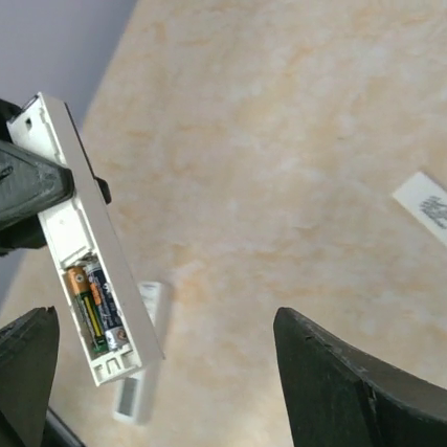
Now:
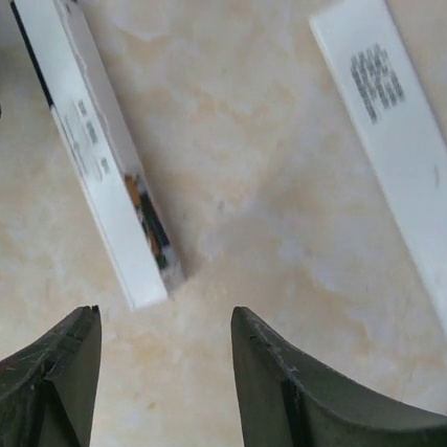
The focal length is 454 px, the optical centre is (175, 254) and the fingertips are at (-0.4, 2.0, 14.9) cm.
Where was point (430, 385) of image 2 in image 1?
out of view
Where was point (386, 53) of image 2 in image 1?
[439, 198]
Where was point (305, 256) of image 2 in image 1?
[432, 317]
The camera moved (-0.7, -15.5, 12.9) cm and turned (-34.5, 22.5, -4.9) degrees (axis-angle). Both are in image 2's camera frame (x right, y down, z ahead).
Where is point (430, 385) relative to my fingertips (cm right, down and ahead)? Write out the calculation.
In image 1: out of view, so can't triangulate
Estimated depth ≈ 20.4 cm
Right of the camera ≈ 11.6 cm
Down from the camera ≈ 6.0 cm
Offset = (right, down, depth) - fingertips = (11.6, 6.0, 20.4) - (-0.4, 2.0, 14.9) = (12.0, 4.0, 5.5) cm
Between the fingers? no
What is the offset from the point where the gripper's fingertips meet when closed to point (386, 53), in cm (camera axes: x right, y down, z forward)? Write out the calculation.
In image 1: (439, 198)
Lens distortion: small
With the camera's turn undone = (439, 198) rotated by (34.5, -22.5, 4.9) degrees = (288, -90)
Disparity in y = -90 - 53 = -143 px
Pixels from centre = -90 - 254 = -344 px
Depth = (focal length * move down - pixels from centre * move ahead) / disparity = (454 * (-15.5) - (-344) * 12.9) / (-143) = (-7037 - (-4437.6)) / (-143) = -2599.4 / (-143) = 18.2 cm
Right of the camera = (x - centre x) * depth / focal length = (386 - 175) * 18.2 / 454 = 8.5 cm
Down from the camera = (y - centre y) * depth / focal length = (53 - 254) * 18.2 / 454 = -8.1 cm
Offset = (right, down, depth) - fingertips = (8.5, -8.1, 18.2) - (-0.4, 2.0, 14.9) = (8.9, -10.1, 3.3) cm
Between the fingers? no
